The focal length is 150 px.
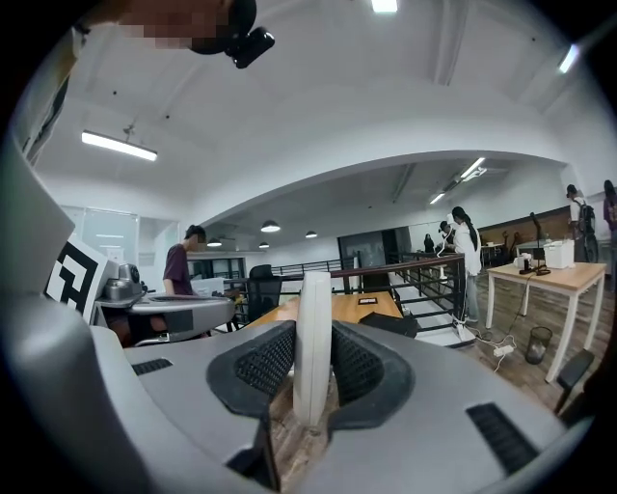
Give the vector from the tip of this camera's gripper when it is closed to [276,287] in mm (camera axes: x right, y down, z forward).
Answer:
(-417, 421, 1610)

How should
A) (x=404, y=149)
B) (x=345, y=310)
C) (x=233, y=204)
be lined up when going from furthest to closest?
1. (x=233, y=204)
2. (x=404, y=149)
3. (x=345, y=310)

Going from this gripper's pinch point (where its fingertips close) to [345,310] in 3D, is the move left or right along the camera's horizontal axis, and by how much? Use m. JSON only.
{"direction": "right", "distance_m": 0.279}

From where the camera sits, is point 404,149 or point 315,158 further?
point 315,158

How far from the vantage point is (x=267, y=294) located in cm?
172.1

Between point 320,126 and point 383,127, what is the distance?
86.4 centimetres

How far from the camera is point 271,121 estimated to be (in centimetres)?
199.1

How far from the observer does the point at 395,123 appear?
4.524ft

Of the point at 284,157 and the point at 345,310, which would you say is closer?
the point at 345,310

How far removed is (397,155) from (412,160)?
0.758 feet

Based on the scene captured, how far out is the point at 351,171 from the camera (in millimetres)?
1685

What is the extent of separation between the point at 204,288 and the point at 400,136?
3281 millimetres

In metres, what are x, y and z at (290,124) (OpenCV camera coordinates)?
(-0.322, -1.944, 1.893)

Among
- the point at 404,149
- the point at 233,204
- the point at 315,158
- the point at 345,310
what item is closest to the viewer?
the point at 345,310

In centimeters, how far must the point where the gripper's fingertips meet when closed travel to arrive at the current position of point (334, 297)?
145.4

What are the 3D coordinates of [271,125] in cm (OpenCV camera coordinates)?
(-67.1, -206.7, 200.3)

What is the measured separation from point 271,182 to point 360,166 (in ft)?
4.100

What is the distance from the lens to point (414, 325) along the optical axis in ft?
1.846

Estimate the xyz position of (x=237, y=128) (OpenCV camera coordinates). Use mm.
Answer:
(-1381, -2245, 2124)

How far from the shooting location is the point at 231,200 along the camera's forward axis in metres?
2.323

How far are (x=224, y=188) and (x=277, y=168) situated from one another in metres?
1.232

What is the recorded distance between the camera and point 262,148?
6.850 feet

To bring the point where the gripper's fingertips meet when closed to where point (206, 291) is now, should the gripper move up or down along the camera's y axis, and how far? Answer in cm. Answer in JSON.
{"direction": "down", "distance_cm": 57.0}

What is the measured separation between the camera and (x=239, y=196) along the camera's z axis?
7.379 feet

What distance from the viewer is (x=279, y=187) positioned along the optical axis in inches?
76.86

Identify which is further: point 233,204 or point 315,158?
point 233,204

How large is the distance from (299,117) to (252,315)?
9.759ft
